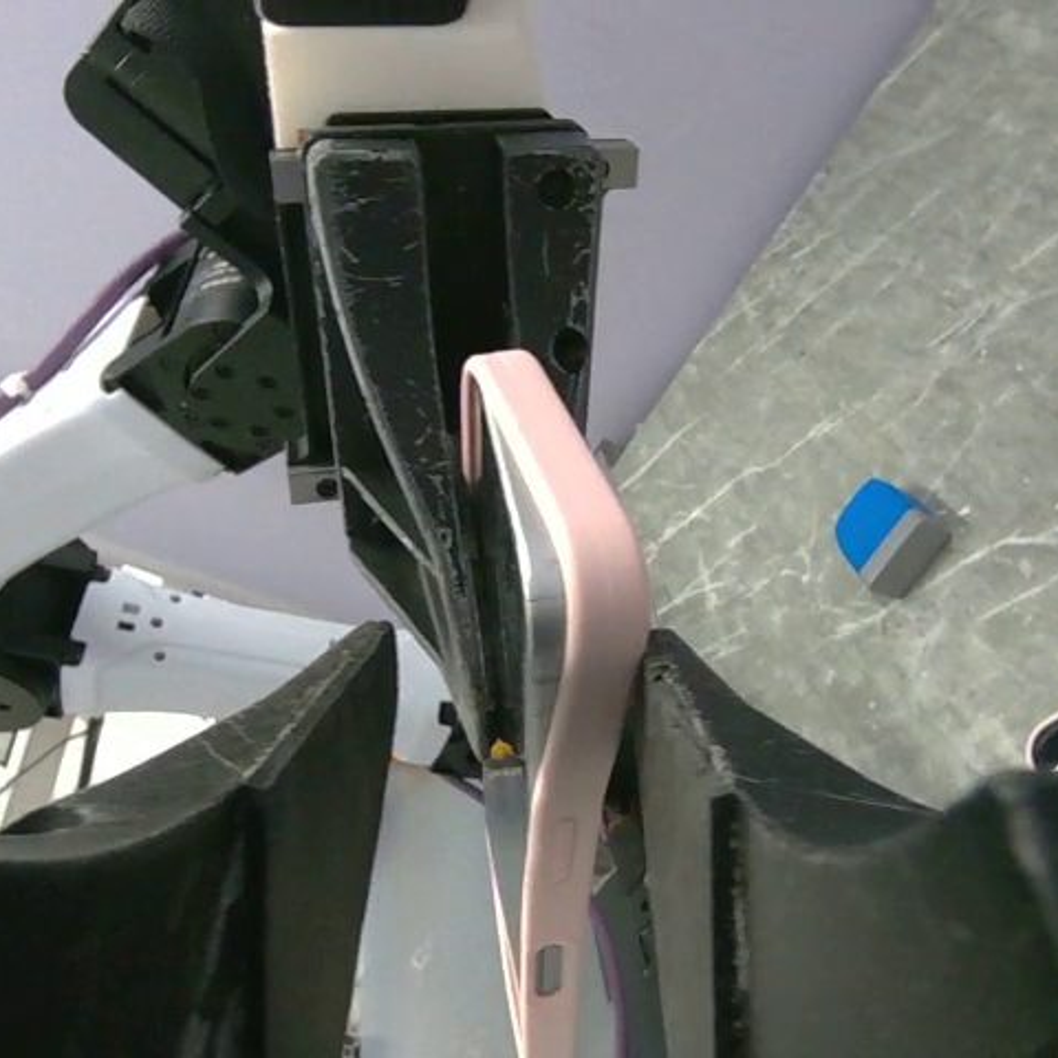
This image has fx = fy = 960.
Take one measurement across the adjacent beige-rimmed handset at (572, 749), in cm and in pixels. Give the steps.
True size ≈ 10.2 cm
Edge pixels: (547, 377), (586, 956)
Size in pixels = √((586 - 547)² + (956 - 377)²) = 580 px
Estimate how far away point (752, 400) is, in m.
0.641
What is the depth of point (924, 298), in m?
0.523
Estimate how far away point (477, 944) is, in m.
0.719
